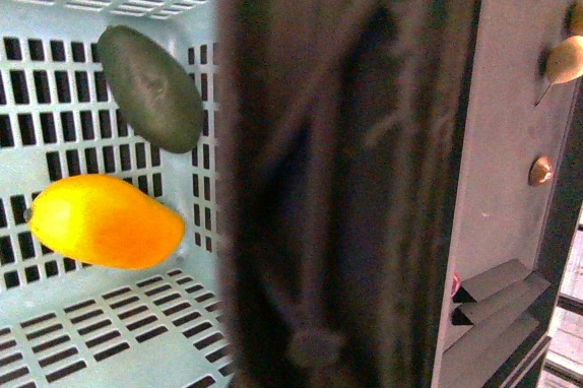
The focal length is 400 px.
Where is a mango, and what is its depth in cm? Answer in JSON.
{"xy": [104, 221], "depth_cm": 26.5}
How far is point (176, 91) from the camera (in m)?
0.278
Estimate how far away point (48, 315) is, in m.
0.291
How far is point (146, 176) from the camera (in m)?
0.326
